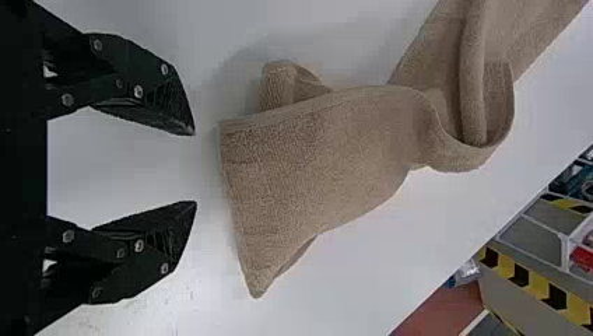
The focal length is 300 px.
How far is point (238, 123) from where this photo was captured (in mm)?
206

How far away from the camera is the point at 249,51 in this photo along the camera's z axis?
224mm

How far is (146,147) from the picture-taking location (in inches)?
8.40

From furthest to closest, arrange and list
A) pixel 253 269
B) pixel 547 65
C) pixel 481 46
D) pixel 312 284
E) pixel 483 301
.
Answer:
pixel 483 301, pixel 547 65, pixel 312 284, pixel 481 46, pixel 253 269

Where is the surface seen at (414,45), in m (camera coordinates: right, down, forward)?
(0.108, -0.115, 0.287)

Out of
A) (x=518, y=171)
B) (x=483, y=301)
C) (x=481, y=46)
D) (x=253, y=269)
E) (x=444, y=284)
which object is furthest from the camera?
(x=483, y=301)

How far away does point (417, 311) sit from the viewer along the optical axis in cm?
206.3

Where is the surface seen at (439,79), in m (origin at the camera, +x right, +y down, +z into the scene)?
(0.141, -0.089, 0.306)

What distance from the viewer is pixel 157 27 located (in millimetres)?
193

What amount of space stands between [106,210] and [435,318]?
253.2cm

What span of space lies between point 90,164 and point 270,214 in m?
0.128

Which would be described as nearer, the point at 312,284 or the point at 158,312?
the point at 158,312

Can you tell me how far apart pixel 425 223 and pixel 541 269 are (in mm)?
1965

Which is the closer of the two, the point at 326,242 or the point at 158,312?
the point at 158,312

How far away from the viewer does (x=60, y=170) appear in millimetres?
195

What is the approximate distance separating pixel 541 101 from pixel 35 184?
543 mm

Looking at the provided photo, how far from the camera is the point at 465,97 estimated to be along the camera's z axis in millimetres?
298

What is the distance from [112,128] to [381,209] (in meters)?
0.270

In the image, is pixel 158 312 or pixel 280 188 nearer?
pixel 280 188

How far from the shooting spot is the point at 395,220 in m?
0.362

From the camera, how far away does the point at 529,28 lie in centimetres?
34.7

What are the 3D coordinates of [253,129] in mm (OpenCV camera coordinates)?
(-32, -25, 209)

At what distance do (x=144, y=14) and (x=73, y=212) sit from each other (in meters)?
0.140
